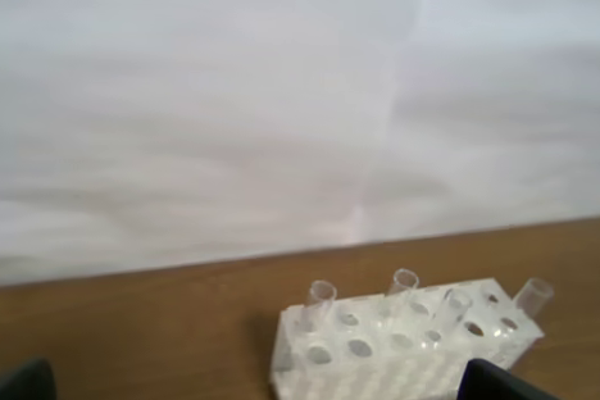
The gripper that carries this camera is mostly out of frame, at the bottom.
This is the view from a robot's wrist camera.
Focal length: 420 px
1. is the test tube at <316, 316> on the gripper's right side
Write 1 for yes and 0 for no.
1
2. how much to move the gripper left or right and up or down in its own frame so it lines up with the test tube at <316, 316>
Right 1.3 inches, then down 4.1 inches.
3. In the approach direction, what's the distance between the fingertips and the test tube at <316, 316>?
Approximately 6.4 inches.
